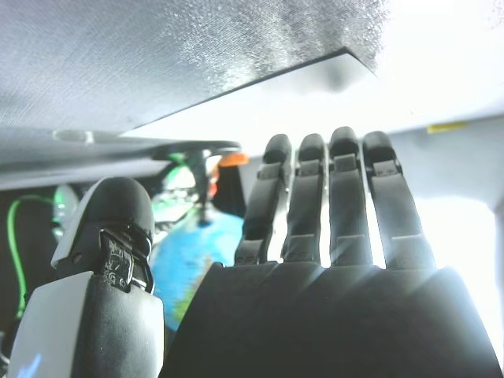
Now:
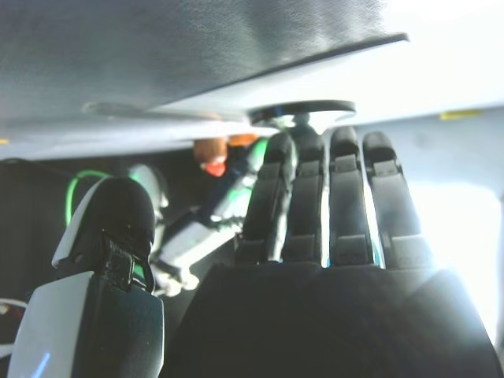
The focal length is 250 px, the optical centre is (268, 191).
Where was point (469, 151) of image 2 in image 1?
[460, 163]
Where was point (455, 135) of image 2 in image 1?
[444, 147]
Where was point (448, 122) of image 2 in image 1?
[437, 135]
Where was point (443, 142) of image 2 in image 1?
[433, 156]
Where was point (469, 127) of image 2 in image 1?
[457, 139]
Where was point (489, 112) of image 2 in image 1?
[476, 124]
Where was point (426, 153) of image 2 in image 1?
[417, 167]
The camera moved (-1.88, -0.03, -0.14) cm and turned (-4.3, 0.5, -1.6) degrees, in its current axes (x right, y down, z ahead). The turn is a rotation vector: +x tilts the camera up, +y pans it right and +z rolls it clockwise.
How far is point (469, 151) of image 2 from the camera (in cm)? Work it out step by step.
In image 1: (460, 163)
Lens distortion: too large to triangulate
Depth by eye ≈ 38.8 cm
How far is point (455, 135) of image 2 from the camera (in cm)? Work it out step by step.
In image 1: (444, 147)
Lens distortion: too large to triangulate
Depth by eye ≈ 39.0 cm
